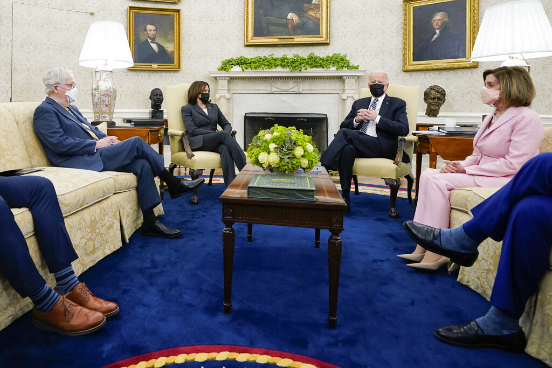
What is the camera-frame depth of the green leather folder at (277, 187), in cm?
160.4
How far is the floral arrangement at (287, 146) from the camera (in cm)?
197.2
